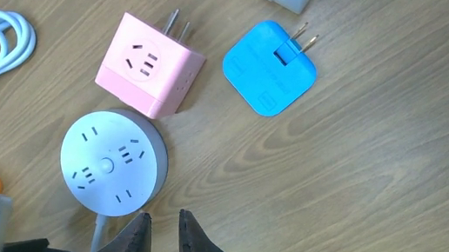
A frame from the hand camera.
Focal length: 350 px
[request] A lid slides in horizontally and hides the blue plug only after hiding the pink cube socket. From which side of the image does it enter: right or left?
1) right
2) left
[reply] 2
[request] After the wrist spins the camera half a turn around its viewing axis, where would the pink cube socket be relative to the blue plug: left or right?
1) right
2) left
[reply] 1
